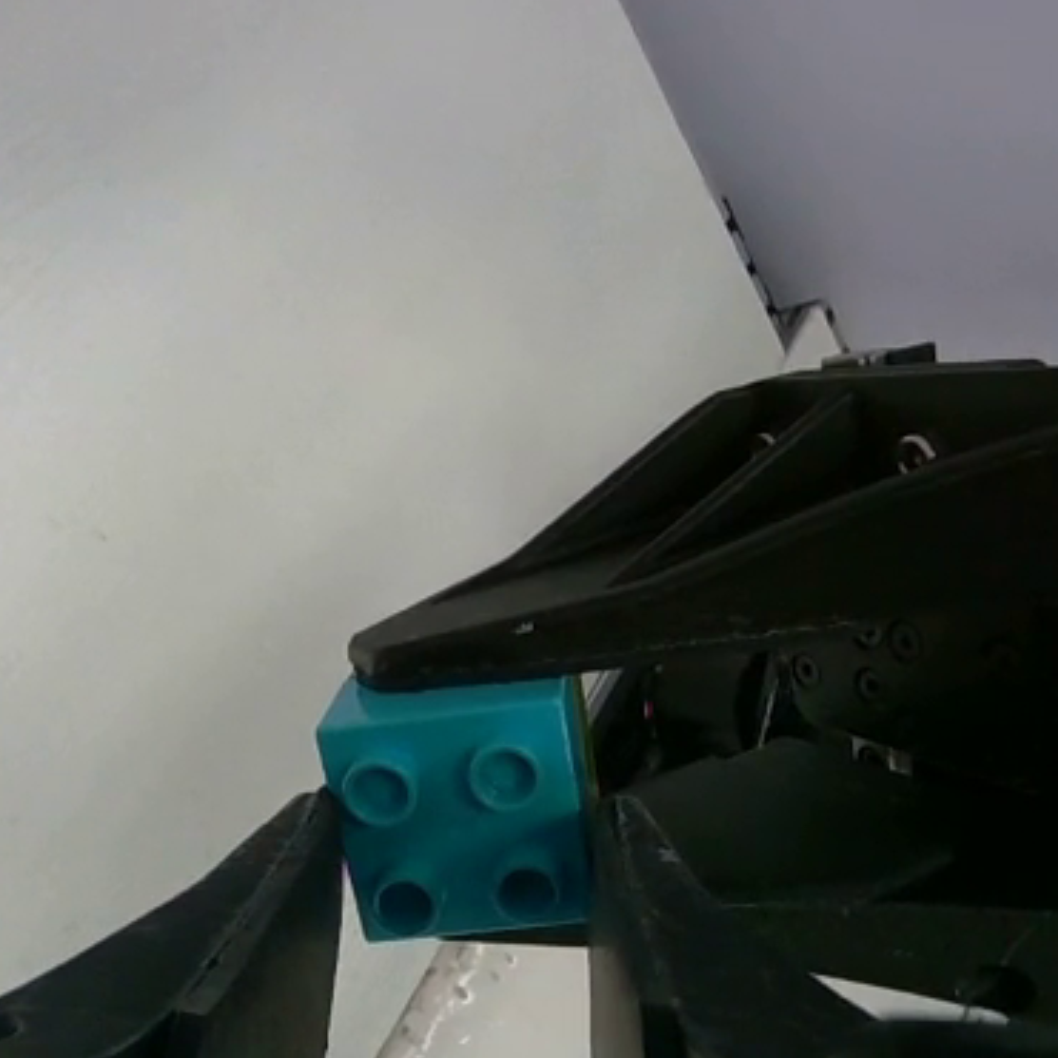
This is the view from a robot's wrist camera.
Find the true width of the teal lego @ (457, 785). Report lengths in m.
0.030 m
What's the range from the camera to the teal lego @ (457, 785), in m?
0.141 m
